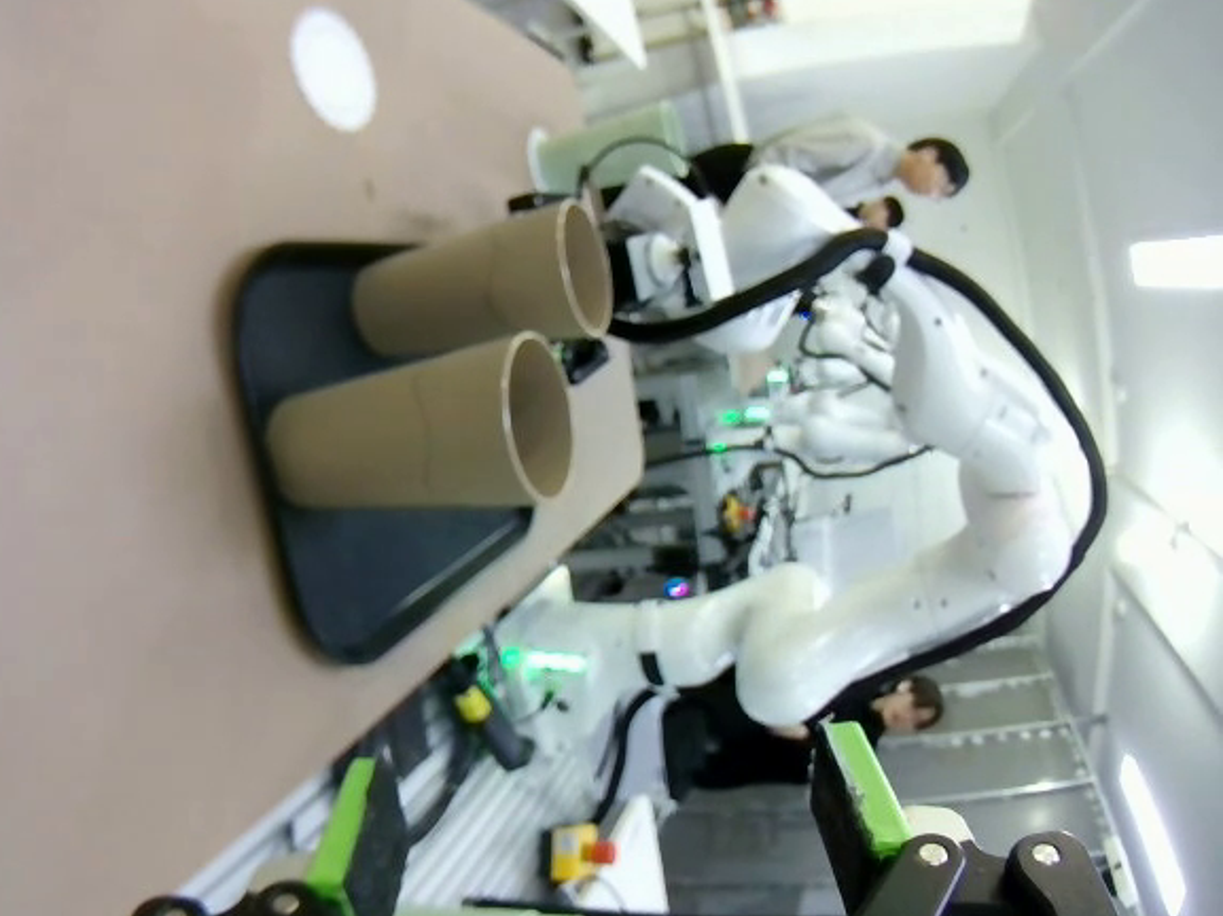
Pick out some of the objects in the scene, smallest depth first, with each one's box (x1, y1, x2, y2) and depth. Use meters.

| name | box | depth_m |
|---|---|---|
| brown cardboard tube | [265, 333, 572, 507] | 0.346 |
| brown cardboard tube | [352, 199, 613, 356] | 0.431 |
| black tray | [233, 244, 532, 664] | 0.485 |
| white round disc | [290, 8, 377, 131] | 0.494 |
| light green cylinder | [530, 102, 687, 193] | 0.827 |

